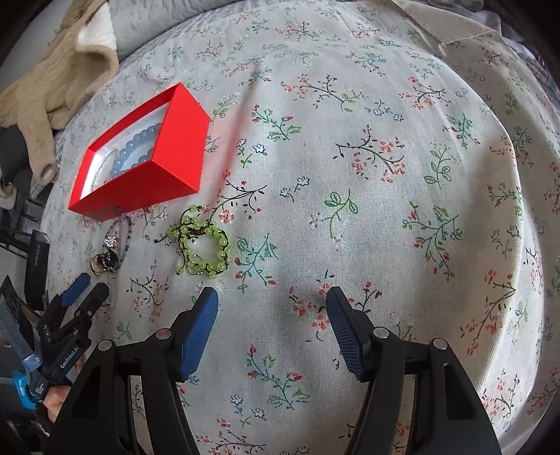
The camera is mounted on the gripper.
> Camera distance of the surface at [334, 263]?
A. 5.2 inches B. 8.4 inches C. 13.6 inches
A
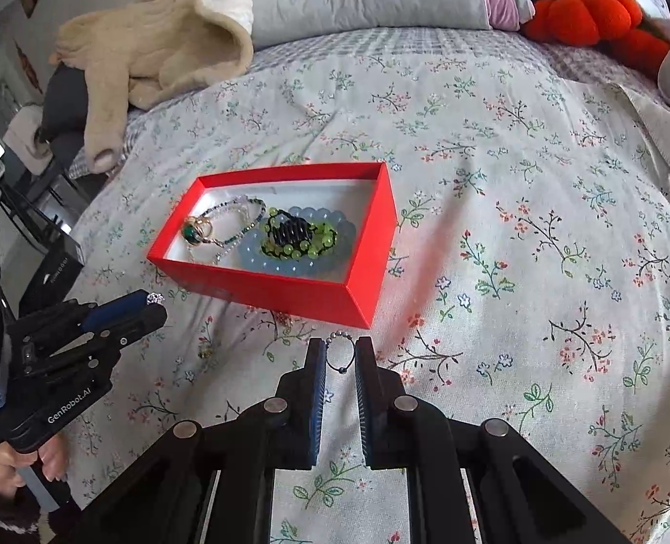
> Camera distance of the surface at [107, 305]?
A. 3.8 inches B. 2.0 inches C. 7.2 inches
C
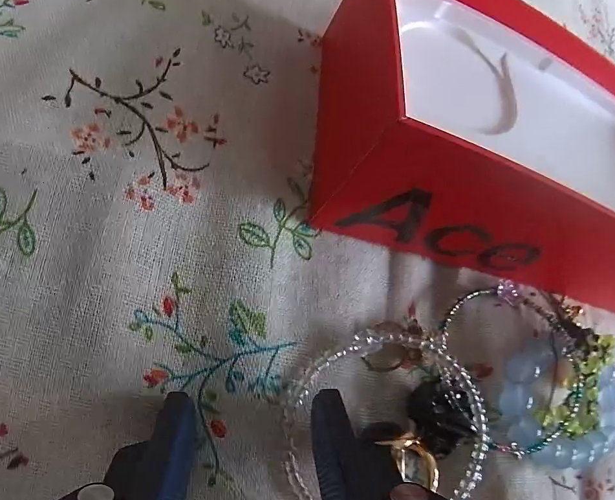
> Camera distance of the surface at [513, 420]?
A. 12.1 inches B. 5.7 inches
B
